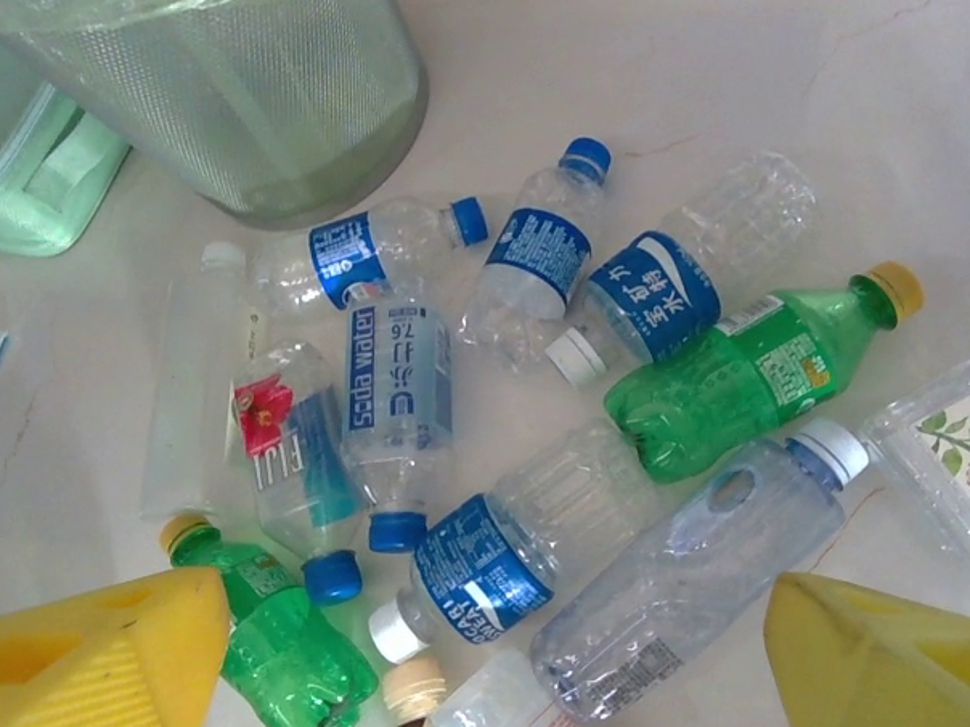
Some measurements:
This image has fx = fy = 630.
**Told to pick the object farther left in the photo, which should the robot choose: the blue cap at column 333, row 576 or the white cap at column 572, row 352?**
the blue cap

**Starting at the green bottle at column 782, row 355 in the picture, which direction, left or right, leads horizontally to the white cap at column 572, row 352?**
left

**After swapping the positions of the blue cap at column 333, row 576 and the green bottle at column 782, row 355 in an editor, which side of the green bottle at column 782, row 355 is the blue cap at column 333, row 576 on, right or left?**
right

